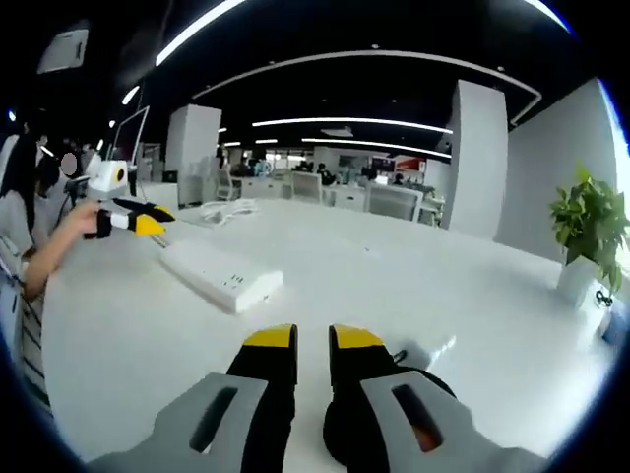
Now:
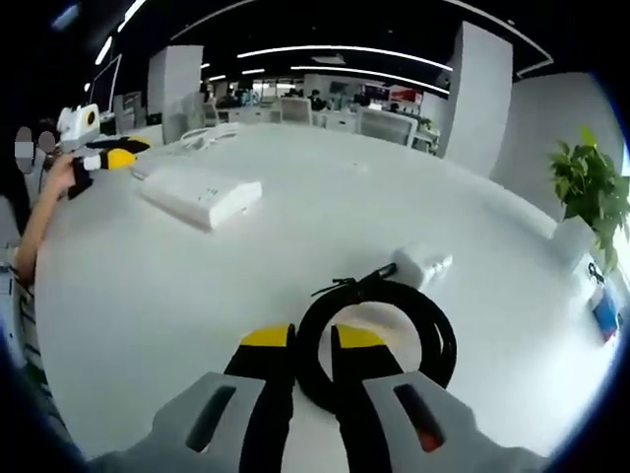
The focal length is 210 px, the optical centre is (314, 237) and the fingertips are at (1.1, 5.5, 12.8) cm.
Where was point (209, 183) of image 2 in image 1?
[233, 268]
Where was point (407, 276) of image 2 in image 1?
[416, 360]
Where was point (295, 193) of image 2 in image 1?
[313, 282]
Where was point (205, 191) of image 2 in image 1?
[230, 277]
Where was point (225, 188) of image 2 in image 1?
[250, 278]
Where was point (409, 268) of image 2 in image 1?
[418, 354]
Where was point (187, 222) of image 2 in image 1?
[210, 301]
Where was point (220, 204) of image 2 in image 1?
[246, 293]
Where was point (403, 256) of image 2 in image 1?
[412, 344]
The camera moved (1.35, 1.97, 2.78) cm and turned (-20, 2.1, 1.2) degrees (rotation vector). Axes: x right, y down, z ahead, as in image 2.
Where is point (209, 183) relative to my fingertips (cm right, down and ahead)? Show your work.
In image 1: (233, 268)
Lens distortion: too large to triangulate
Depth by eye ≈ 23.9 cm
Right of the camera ≈ -13.5 cm
Down from the camera ≈ -6.8 cm
Offset = (right, down, depth) - fingertips = (-13.5, -6.8, 23.9) - (1.1, 5.5, 12.8) = (-14.6, -12.3, 11.1) cm
Would closing now pinch that exact spot? no
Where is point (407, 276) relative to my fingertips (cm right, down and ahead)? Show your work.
In image 1: (416, 360)
Lens distortion: too large to triangulate
Depth by eye ≈ 14.9 cm
Right of the camera ≈ 7.1 cm
Down from the camera ≈ 3.0 cm
Offset = (right, down, depth) - fingertips = (7.1, 3.0, 14.9) - (1.1, 5.5, 12.8) = (6.0, -2.5, 2.1) cm
Would closing now pinch that exact spot? no
